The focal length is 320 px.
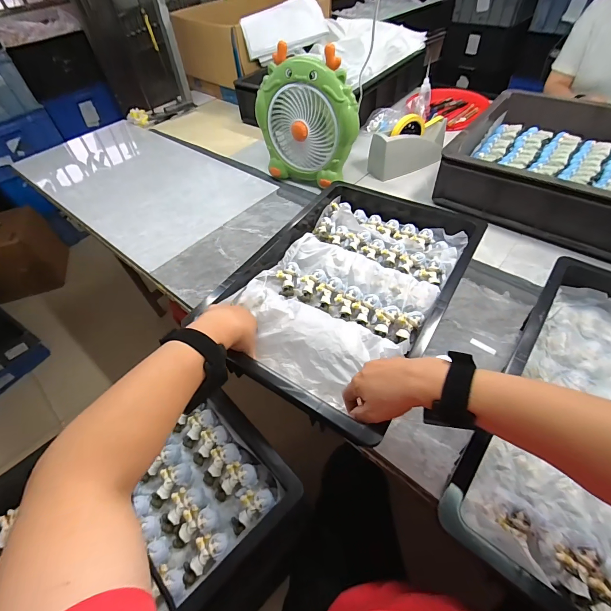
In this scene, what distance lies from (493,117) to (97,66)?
65.57 inches

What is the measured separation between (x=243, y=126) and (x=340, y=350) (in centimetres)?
84.4

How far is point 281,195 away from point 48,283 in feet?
4.609

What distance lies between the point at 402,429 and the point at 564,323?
27.5cm

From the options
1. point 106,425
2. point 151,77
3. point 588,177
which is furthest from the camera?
point 151,77

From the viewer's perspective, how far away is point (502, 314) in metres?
0.509

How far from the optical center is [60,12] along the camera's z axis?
50.57 inches

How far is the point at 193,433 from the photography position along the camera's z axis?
0.487 meters

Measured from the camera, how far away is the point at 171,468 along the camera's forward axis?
463mm

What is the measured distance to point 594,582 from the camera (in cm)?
28.0

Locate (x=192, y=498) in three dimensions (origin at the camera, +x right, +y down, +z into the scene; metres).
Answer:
(-0.150, 0.255, 0.427)

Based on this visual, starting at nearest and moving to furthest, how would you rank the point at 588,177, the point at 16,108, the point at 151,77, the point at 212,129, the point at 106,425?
the point at 106,425 → the point at 588,177 → the point at 212,129 → the point at 16,108 → the point at 151,77

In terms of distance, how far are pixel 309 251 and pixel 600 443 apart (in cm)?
43.7

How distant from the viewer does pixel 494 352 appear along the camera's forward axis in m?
0.472

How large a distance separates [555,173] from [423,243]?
0.308 m

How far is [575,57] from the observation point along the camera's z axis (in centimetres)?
83.8

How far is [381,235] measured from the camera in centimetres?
57.9

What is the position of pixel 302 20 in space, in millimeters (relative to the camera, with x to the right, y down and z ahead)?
(-8, -858, 972)

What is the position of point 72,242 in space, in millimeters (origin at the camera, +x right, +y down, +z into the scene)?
(-1152, -311, 1599)

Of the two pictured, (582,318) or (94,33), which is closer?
(582,318)

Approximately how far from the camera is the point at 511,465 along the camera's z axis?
0.361 metres

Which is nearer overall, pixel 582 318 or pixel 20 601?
pixel 20 601

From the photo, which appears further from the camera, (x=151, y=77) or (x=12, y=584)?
(x=151, y=77)
